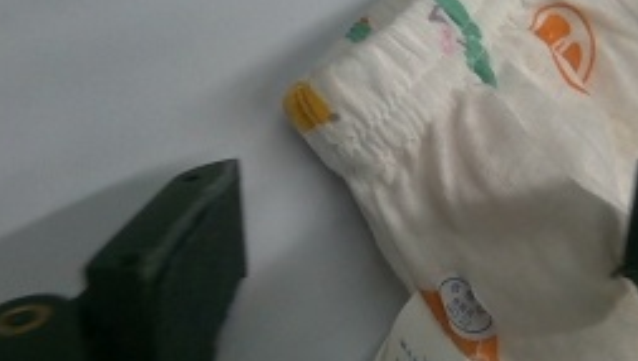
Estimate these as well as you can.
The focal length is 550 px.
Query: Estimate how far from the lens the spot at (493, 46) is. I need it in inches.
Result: roughly 4.6 in
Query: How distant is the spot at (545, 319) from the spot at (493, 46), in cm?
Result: roughly 5.9 cm
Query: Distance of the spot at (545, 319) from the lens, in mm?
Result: roughly 100 mm
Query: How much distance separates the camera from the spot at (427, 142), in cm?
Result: roughly 10.6 cm
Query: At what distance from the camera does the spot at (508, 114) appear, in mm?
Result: roughly 105 mm
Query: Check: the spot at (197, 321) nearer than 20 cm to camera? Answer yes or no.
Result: yes
